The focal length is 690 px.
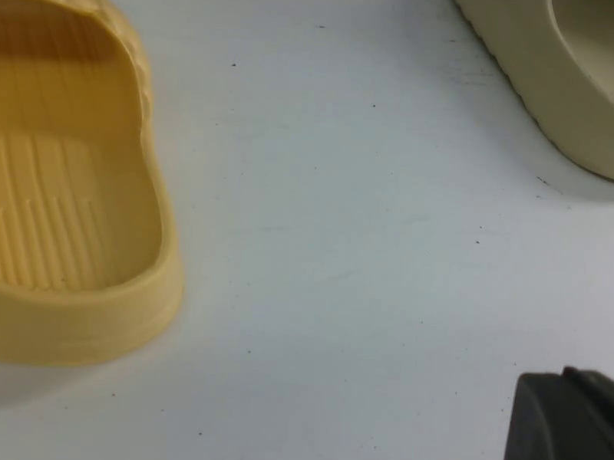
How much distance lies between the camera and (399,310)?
0.266 m

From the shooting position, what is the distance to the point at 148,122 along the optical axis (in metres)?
0.275

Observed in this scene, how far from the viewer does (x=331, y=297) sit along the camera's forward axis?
0.265m

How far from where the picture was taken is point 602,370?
26.5 centimetres

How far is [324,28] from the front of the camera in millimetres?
401

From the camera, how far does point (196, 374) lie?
0.231 m

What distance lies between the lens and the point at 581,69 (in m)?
0.350

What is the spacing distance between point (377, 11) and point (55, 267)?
0.273 m

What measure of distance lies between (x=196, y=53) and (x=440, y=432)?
0.750 feet

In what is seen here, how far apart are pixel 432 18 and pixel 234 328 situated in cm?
26.8

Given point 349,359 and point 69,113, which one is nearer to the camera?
point 349,359

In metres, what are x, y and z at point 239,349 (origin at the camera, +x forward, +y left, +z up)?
(0.241, 0.024, -0.042)

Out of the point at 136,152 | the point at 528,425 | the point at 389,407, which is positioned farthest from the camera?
the point at 136,152

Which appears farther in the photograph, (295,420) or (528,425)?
(295,420)

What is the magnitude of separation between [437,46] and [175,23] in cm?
15.1

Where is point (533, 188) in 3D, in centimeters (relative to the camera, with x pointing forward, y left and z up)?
(33.5, -10.8, 2.0)

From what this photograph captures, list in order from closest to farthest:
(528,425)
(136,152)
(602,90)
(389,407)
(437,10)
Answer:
(528,425) < (389,407) < (136,152) < (602,90) < (437,10)

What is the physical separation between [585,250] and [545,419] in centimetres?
22.9

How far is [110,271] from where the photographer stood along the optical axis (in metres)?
0.233

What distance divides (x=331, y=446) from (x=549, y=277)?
12.9 cm

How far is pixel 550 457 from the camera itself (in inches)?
3.77

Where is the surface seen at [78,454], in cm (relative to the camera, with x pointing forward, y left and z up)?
(20.5, 6.8, -6.7)

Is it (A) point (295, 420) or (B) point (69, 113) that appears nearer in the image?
(A) point (295, 420)
